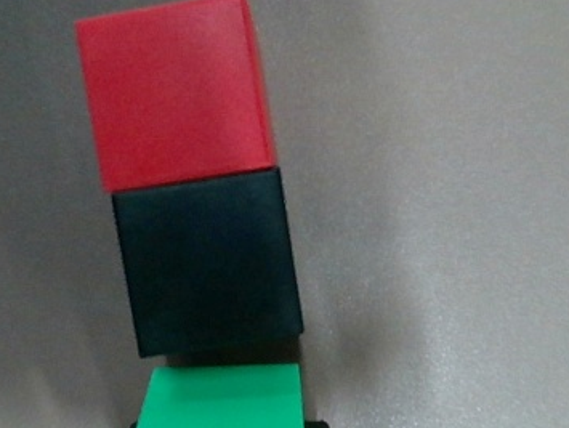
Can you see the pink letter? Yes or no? No
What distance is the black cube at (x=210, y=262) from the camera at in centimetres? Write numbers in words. Twelve centimetres
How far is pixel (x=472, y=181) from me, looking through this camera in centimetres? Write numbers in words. Sixteen centimetres
